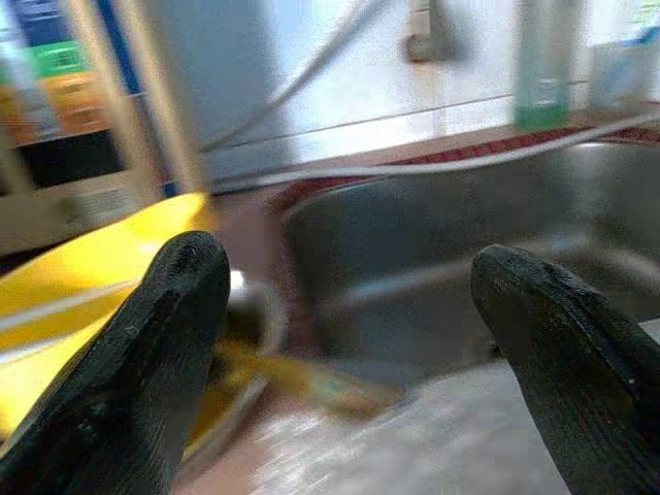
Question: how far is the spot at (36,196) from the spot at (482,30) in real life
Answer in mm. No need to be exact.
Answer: 482

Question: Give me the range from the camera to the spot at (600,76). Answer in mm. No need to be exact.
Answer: 485

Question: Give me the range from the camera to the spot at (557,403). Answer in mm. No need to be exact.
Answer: 73

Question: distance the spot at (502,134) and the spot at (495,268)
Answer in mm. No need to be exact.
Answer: 458

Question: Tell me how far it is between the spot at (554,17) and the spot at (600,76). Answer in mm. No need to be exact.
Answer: 104

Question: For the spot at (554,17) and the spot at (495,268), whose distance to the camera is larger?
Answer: spot at (554,17)

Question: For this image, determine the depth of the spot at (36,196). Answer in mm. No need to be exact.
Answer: 305

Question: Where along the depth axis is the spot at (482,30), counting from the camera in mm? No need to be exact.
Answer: 485

